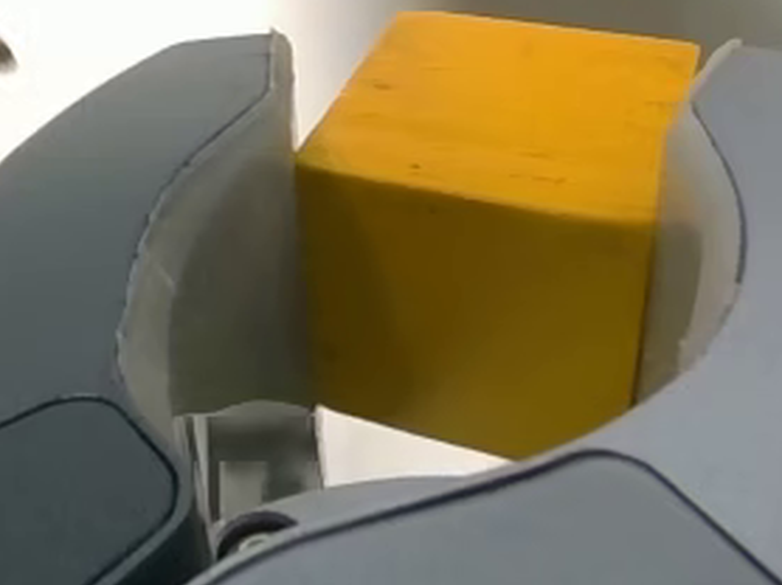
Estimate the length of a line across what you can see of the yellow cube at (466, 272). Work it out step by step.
Physical span ≈ 5.5 cm
Endpoints: (434, 438), (516, 21)
Span in pixels = √((516 − 434)² + (438 − 21)²) = 425 px
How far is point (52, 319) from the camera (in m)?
0.083
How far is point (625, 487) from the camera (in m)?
0.061
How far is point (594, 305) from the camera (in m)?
0.113
